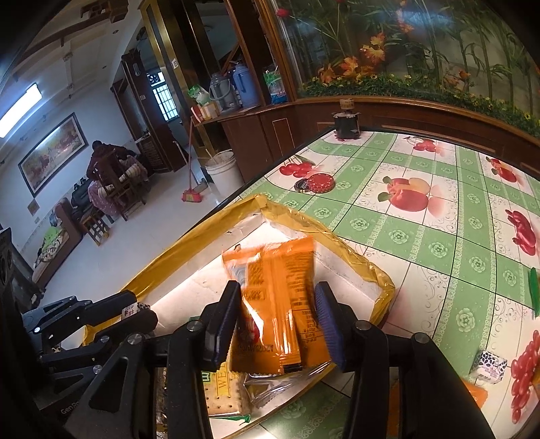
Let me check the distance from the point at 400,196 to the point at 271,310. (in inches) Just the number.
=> 9.3
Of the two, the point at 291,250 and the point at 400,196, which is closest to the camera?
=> point at 291,250
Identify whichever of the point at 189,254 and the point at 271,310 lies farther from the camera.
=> point at 189,254
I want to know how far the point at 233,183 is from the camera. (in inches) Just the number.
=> 71.8
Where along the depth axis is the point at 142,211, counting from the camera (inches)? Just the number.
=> 96.8
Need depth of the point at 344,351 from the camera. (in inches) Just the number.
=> 2.6
